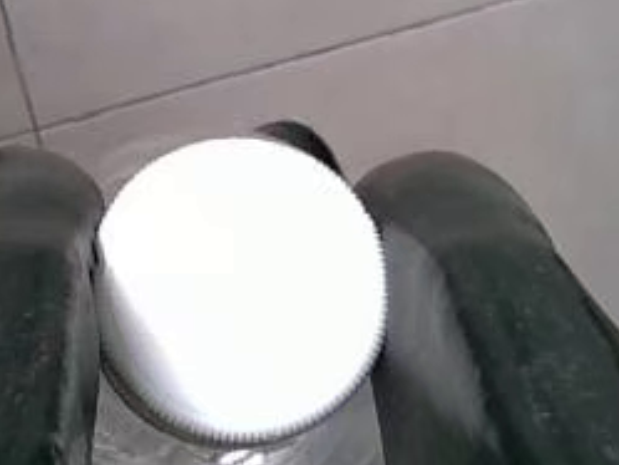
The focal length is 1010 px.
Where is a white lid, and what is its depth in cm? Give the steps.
Pixel: (244, 267)
Edges: (242, 140), (242, 441)
Size in pixels = 441 - 140 = 301 px
True size ≈ 2.6 cm
Distance from the camera = focal length * true size / size in pixels = 1010 * 2.6 / 301 = 8.7 cm
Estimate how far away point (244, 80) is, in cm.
64.4
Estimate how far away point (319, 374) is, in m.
0.084
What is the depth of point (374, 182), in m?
0.095
